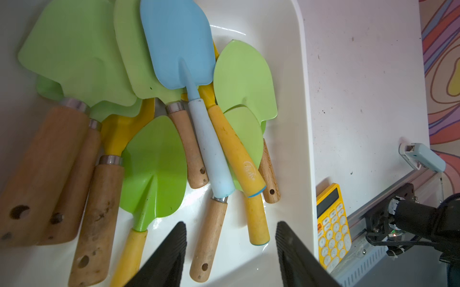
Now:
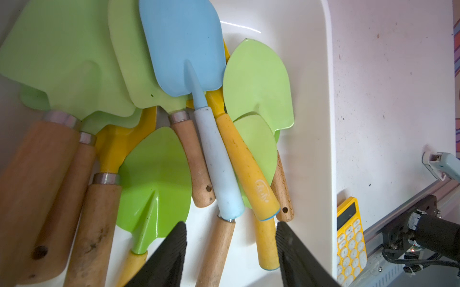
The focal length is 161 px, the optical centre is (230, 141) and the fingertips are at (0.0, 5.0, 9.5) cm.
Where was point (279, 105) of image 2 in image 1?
[264, 98]
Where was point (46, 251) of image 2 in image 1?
[62, 217]
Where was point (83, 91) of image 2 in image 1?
[91, 83]
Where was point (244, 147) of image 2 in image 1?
[233, 134]
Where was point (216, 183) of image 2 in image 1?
[209, 165]
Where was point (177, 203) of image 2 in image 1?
[173, 187]
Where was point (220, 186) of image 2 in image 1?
[212, 168]
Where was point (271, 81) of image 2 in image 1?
[256, 77]
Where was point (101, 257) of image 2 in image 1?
[109, 226]
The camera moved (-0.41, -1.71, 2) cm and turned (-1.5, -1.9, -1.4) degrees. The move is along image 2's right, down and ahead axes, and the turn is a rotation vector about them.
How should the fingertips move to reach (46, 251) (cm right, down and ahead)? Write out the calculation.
Match in image 1: (62, 217)
Lens distortion: small
With the camera's turn undone = (62, 217) rotated by (1.5, 1.9, 1.4) degrees = (73, 206)
Parallax in y = 206 − 251 = -45 px
Pixels from centre = 206 − 141 = 65 px
Depth = (focal length × move down − pixels from centre × move ahead) ÷ parallax = (161 × (-1.71) − 65 × 2) ÷ (-45) = (-275.31 − 130) ÷ (-45) = -405.31 ÷ (-45) = 9.0 cm
Right of the camera ≈ -10.4 cm
Down from the camera ≈ 5.8 cm
From the fingertips = (right, down, depth) − fingertips = (-10.4, 5.8, 9.0) − (0.0, 5.0, 9.5) = (-10.4, 0.8, -0.5) cm
Between the fingers? no
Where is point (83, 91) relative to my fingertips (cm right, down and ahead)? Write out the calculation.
Match in image 1: (91, 83)
Lens distortion: small
With the camera's turn undone = (91, 83) rotated by (1.5, 1.9, 1.4) degrees = (100, 77)
Parallax in x = 100 − 83 = 17 px
Pixels from centre = 100 − 230 = -130 px
Depth = (focal length × move right − pixels from centre × move ahead) ÷ parallax = (161 × (-0.41) − (-130) × 2) ÷ 17 = (-66.01 − (-260)) ÷ 17 = 193.99 ÷ 17 = 11.4 cm
Right of the camera ≈ -10.5 cm
Down from the camera ≈ -3.3 cm
From the fingertips = (right, down, depth) − fingertips = (-10.5, -3.3, 11.4) − (0.0, 5.0, 9.5) = (-10.5, -8.3, 1.9) cm
Between the fingers? no
